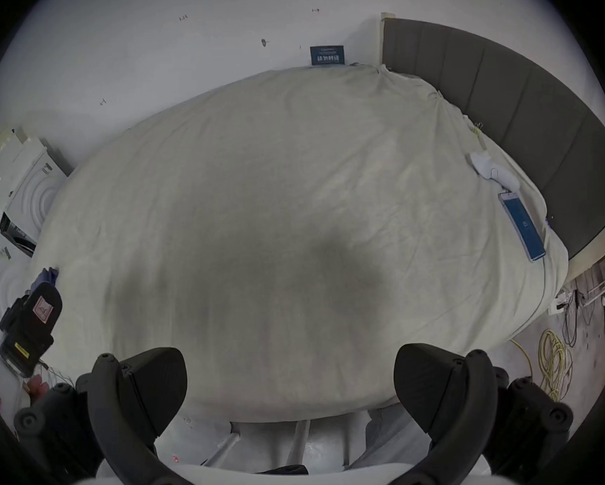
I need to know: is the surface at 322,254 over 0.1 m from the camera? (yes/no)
Yes.
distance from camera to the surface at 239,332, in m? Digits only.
0.214
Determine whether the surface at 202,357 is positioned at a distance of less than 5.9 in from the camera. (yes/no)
No.
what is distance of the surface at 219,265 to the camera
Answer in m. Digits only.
0.258
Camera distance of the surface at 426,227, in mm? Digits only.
257
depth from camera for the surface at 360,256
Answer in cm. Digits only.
24.7
